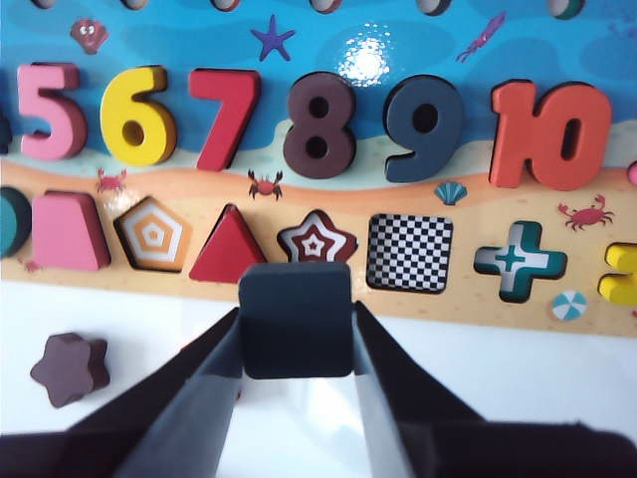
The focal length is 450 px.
range delta pixel (x=472, y=169) minus pixel (x=310, y=272) ... 5.1 cm
range offset pixel (x=155, y=168) behind pixel (x=568, y=37) ... 3.6 cm
true distance pixel (x=310, y=272) to pixel (x=568, y=37) ... 12.4 cm
pixel (x=160, y=101) depth estimate ... 18.5 cm
distance between pixel (x=472, y=169) and pixel (x=95, y=51) ... 15.7 cm
